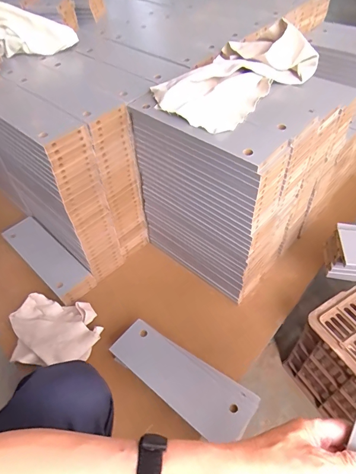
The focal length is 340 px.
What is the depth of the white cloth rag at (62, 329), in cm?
71.8
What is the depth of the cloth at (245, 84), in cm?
61.7
